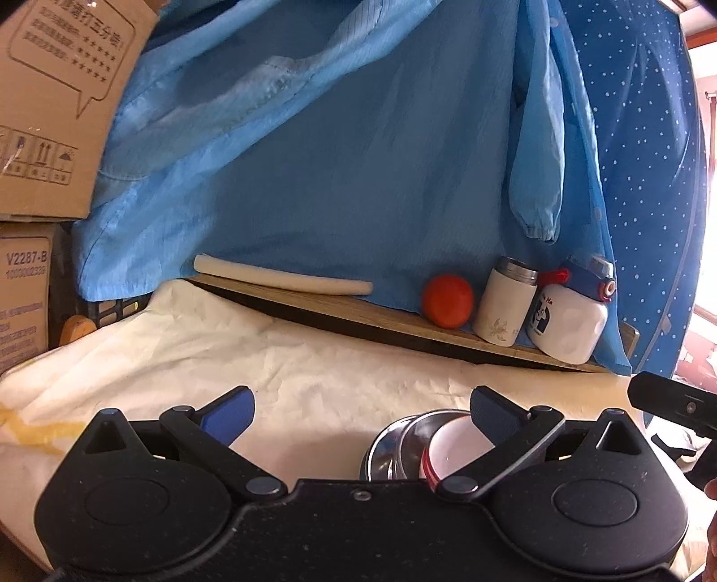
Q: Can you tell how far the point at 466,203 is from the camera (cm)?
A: 40.2
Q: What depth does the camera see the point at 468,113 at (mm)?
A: 370
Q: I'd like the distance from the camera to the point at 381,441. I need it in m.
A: 0.243
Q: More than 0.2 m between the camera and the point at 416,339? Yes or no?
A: Yes
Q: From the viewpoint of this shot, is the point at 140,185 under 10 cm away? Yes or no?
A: No
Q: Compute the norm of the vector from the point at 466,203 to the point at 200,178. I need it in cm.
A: 31.7
